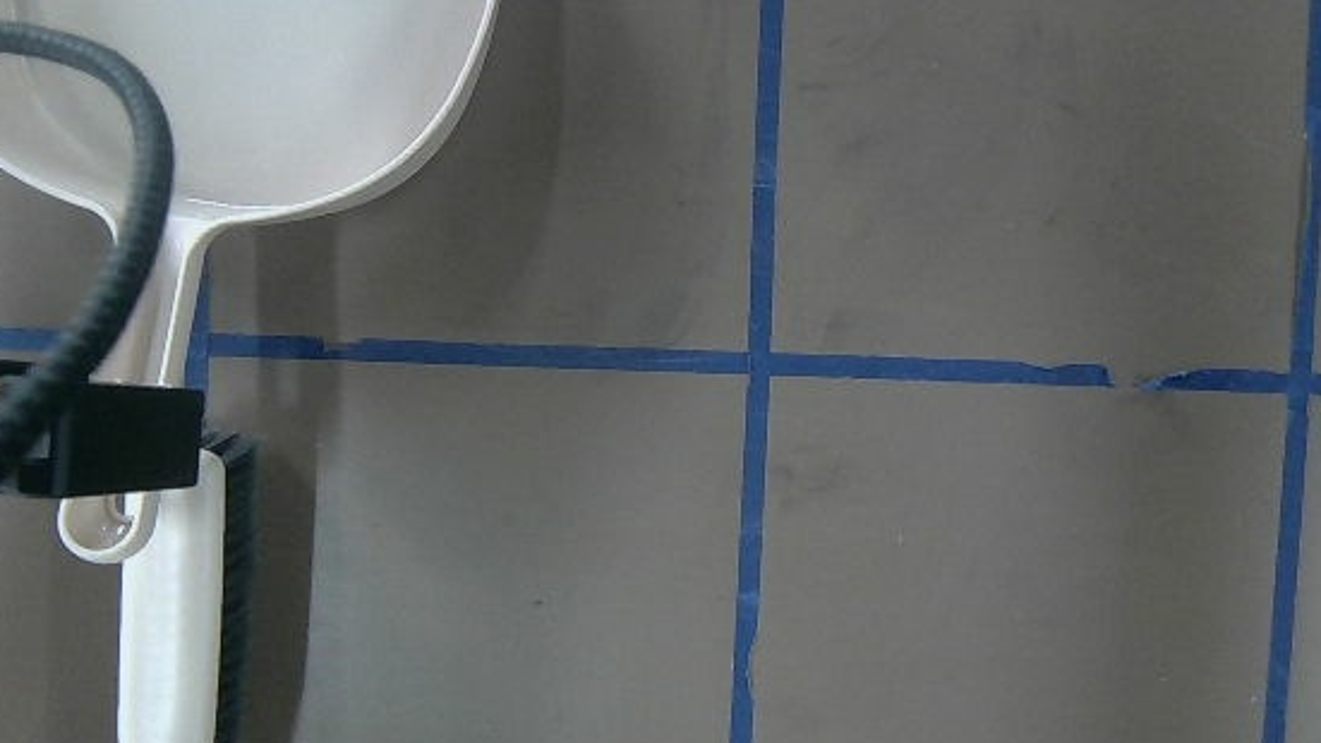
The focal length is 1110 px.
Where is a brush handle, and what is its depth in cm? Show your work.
Pixel: (171, 581)
Edge pixels: (118, 717), (214, 721)
Apparent size = √((214 - 118)² + (721 - 717)²) = 96 px
Actual size ≈ 3.7 cm
Depth = focal length × actual size / apparent size = 1110 × 3.7 / 96 = 42.8 cm
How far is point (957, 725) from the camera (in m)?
0.49
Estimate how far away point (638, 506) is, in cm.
48.6
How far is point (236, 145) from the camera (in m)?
0.47
